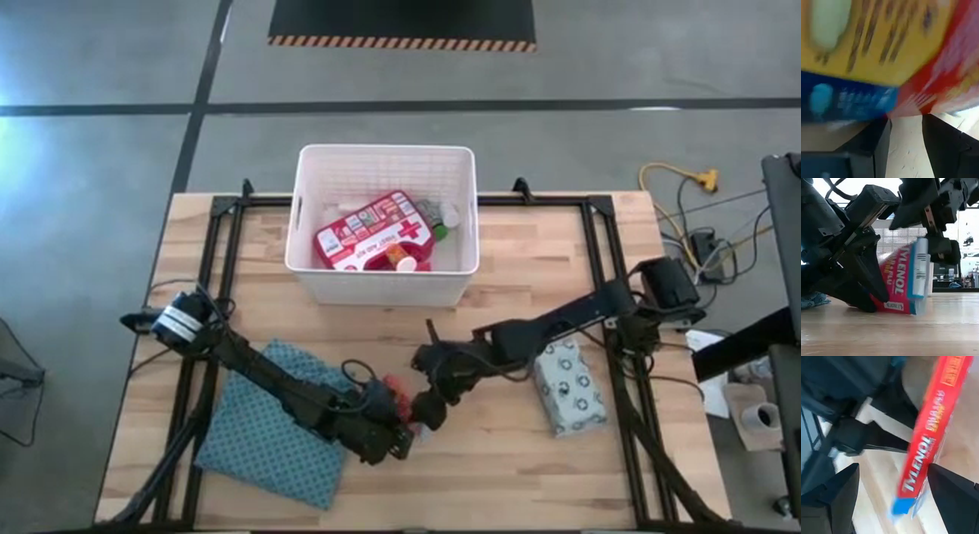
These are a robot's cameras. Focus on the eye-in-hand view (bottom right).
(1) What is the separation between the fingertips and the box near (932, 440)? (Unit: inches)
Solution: Estimated at 1.2 in.
